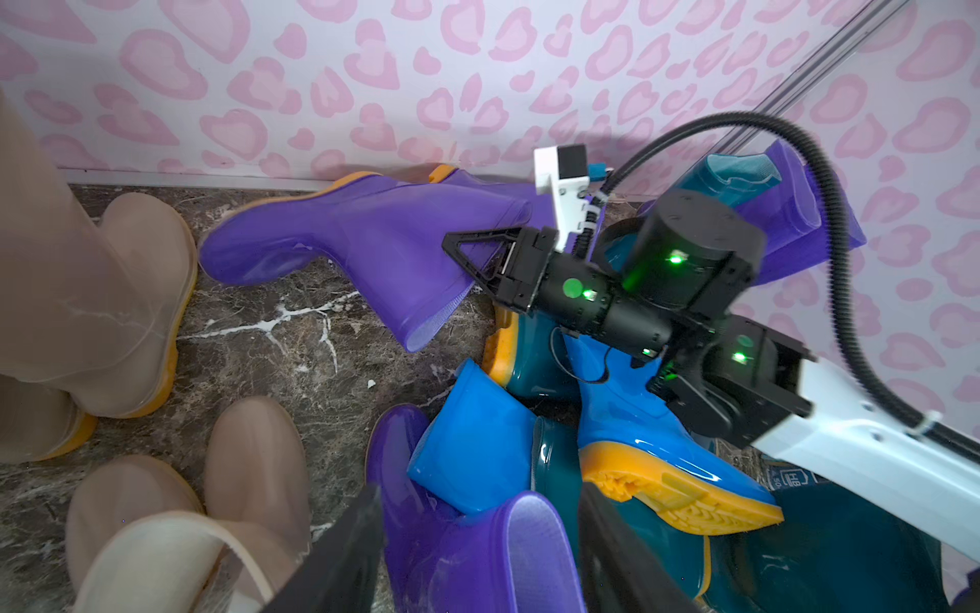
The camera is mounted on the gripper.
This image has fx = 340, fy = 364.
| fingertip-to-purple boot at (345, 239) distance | 322 millimetres |
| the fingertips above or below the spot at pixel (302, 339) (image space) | below |
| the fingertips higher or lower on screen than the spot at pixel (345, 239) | lower |
